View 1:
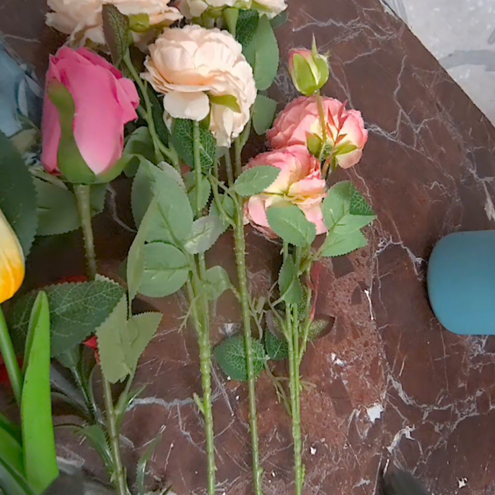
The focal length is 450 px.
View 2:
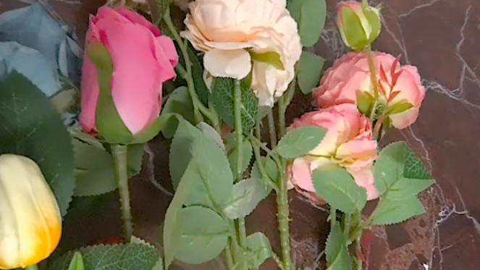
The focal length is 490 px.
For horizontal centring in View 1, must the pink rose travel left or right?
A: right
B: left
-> B: left
